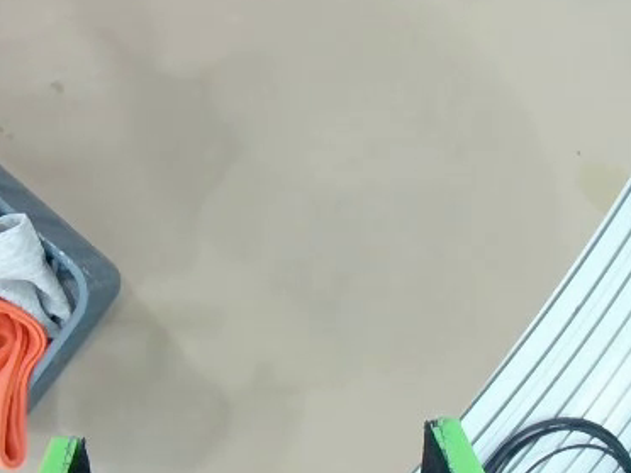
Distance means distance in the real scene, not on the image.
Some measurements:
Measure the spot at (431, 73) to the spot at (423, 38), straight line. 0.030 m
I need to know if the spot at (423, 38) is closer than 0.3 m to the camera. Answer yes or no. no
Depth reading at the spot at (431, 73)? 0.464 m
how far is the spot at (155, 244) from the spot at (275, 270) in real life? 0.092 m
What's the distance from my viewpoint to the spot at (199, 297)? 0.449 m
